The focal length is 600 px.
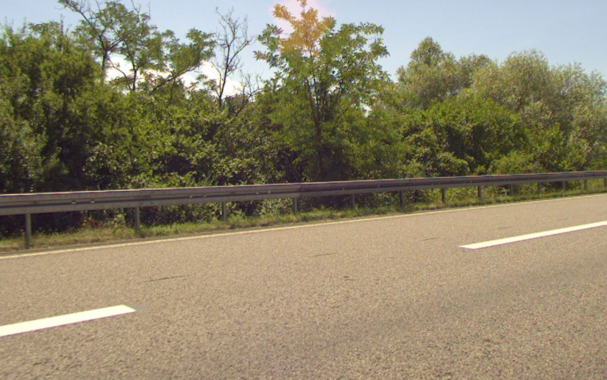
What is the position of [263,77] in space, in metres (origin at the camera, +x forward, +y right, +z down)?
(20.02, -1.35, -3.64)

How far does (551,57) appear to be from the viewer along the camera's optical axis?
140 ft

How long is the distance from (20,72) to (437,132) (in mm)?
16878

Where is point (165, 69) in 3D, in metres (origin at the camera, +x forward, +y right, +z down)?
(25.36, -5.93, -4.95)

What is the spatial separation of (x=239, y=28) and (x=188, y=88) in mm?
8198

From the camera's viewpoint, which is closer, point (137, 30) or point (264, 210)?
point (264, 210)

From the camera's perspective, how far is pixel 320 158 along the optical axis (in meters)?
17.4

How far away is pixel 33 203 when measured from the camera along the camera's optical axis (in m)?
9.44

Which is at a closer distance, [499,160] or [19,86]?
[19,86]

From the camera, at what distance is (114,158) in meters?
13.3

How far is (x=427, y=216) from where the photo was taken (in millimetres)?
14071

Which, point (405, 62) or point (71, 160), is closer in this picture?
point (71, 160)

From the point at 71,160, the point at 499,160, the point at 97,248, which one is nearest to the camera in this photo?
the point at 97,248

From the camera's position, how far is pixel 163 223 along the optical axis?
11905mm

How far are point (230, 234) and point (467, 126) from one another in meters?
16.3

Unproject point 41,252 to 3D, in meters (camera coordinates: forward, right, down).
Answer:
(8.60, -3.80, 0.87)

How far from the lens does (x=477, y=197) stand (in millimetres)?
18901

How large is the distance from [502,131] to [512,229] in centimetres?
1551

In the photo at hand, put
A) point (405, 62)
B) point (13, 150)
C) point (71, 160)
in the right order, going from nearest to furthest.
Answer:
1. point (13, 150)
2. point (71, 160)
3. point (405, 62)

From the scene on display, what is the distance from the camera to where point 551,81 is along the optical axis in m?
42.7

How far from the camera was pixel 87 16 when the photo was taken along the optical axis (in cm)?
1979

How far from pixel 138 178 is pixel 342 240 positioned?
474 cm

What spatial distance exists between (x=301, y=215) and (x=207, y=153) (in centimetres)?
352
